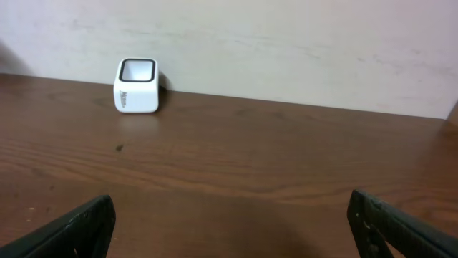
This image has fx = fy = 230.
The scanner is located 17 inches from the end effector's fingertips.
